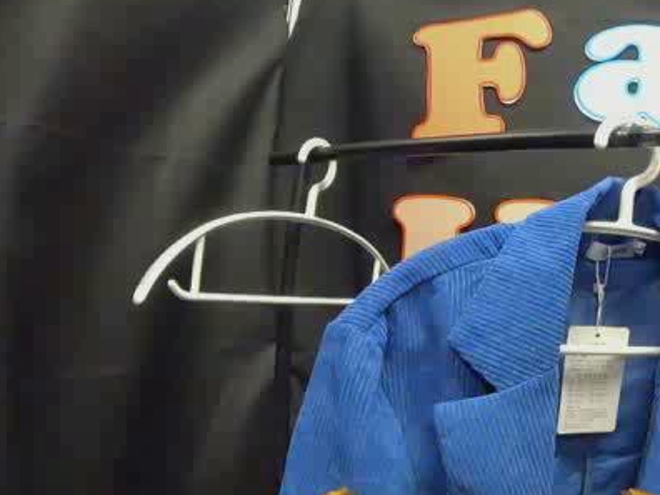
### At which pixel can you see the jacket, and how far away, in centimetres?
(542, 465), 27.6 cm

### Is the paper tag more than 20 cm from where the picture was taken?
Yep.

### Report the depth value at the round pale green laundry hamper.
Round pale green laundry hamper not found.

